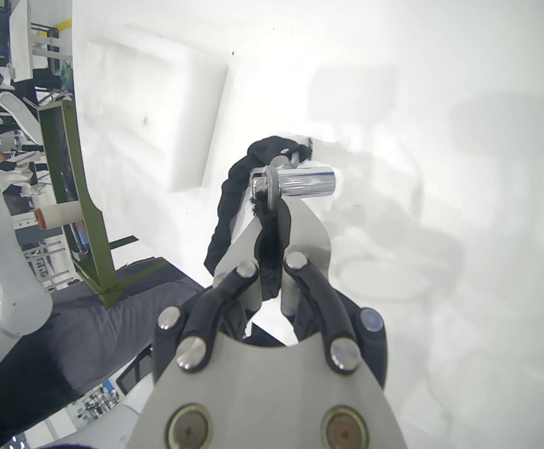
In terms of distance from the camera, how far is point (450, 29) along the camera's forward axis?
12.4cm

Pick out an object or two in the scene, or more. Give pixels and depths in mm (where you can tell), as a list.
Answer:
- chrome cylinder lock (306, 183): 133 mm
- black fabric-sleeved chain (232, 200)

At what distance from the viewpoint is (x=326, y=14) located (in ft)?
0.52

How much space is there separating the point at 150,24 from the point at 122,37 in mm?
72

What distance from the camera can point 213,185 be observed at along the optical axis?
0.28 m

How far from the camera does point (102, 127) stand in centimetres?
38.9

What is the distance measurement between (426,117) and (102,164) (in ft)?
1.87

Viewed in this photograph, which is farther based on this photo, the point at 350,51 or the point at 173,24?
the point at 173,24

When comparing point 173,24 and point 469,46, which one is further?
point 173,24

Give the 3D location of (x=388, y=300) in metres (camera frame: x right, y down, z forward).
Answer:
(0.117, 0.084, 0.200)

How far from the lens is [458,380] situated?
0.600 feet

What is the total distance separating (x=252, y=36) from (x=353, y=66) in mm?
109

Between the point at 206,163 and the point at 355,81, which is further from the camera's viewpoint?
the point at 206,163

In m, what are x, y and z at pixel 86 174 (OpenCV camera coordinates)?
(-0.475, -0.108, 0.496)

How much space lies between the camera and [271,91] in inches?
7.94

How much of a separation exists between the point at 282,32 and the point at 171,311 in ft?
0.78

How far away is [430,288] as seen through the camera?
0.583ft

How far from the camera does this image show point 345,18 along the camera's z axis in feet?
0.50
